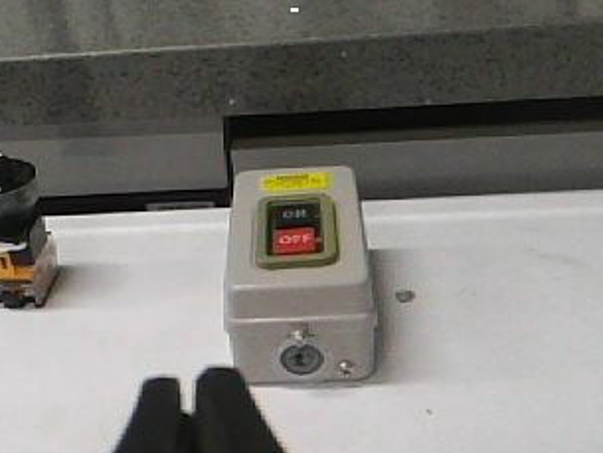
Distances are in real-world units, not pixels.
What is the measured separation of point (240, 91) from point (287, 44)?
3.5 centimetres

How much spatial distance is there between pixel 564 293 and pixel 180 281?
0.17 meters

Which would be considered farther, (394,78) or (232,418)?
(394,78)

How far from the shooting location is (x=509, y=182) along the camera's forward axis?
0.53m

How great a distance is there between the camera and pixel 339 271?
0.38m

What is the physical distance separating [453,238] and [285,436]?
16.1 cm

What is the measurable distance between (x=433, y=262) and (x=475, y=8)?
13.2 cm

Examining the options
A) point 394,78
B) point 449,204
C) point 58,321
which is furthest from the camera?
point 449,204

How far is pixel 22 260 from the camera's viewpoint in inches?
17.46

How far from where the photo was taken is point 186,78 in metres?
0.49

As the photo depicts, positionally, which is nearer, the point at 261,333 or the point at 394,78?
the point at 261,333

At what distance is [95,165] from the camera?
52.5cm

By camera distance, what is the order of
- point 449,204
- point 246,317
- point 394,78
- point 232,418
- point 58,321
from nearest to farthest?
point 232,418, point 246,317, point 58,321, point 394,78, point 449,204

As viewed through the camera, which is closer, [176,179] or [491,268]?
[491,268]

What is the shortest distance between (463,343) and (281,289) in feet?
0.30

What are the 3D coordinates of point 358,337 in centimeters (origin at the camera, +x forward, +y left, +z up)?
(38.9, -2.2, -4.3)

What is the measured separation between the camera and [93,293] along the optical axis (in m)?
0.47

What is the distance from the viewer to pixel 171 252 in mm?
498

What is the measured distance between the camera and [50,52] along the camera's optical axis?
0.49 m

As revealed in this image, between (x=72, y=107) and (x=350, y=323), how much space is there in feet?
0.67

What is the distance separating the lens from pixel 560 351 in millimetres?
418

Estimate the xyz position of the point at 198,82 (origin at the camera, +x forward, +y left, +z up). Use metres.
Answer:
(0.491, 0.052, 0.074)

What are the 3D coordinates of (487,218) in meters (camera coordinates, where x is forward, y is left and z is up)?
(0.512, -0.094, 0.004)
